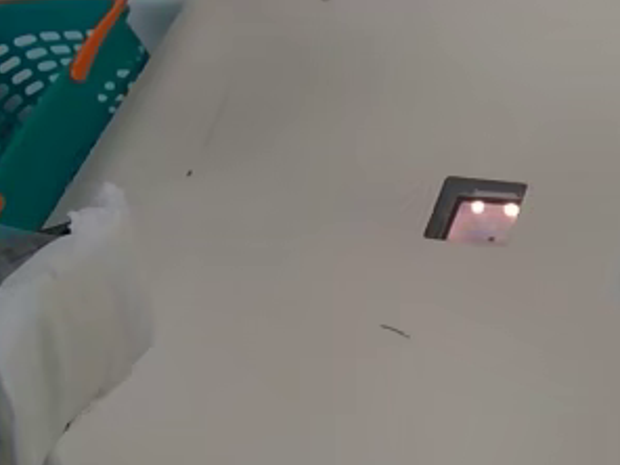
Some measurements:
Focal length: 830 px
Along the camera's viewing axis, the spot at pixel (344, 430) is 50.6 cm out.
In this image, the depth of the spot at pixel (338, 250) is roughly 58.5 cm.
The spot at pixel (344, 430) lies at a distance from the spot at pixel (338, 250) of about 13.4 cm.
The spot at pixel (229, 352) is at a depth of 58.1 cm.
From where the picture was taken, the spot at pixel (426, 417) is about 48.5 cm away.
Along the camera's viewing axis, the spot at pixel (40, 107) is 72.3 cm out.
